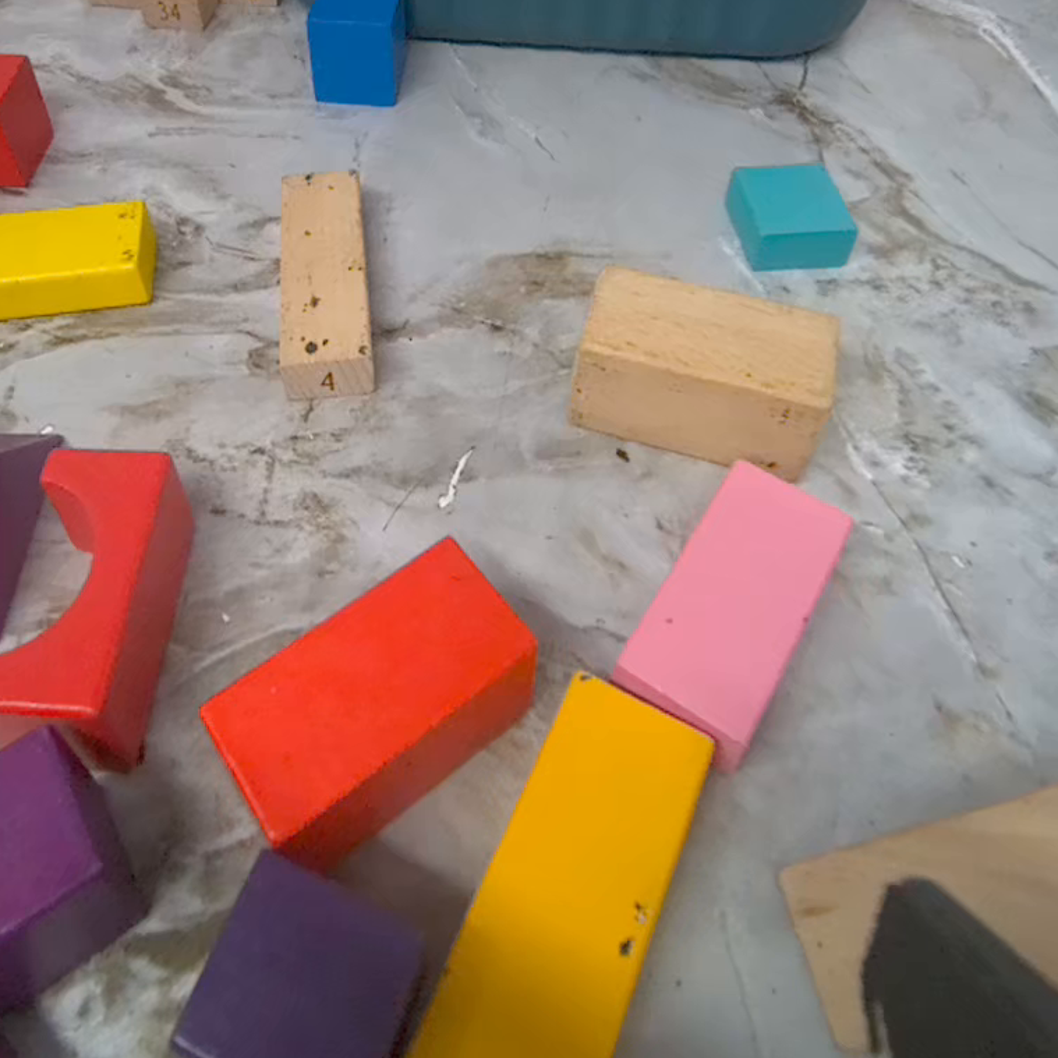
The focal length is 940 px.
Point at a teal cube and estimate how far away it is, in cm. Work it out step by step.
Position in the image: (795, 227)
Edge pixels: (733, 220), (850, 214)
Apparent size = √((850 - 733)² + (220 - 214)²) = 117 px
Physical size ≈ 3.3 cm
Distance = focal length · physical size / apparent size = 940 · 3.3 / 117 = 26.5 cm
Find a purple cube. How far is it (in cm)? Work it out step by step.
Position in the image: (293, 1018)
Edge pixels: (211, 955), (399, 1049)
Apparent size = √((399 - 211)² + (1049 - 955)²) = 210 px
Physical size ≈ 3.2 cm
Distance = focal length · physical size / apparent size = 940 · 3.2 / 210 = 14.3 cm
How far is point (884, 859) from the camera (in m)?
0.171
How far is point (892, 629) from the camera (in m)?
0.209
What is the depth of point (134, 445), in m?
0.248
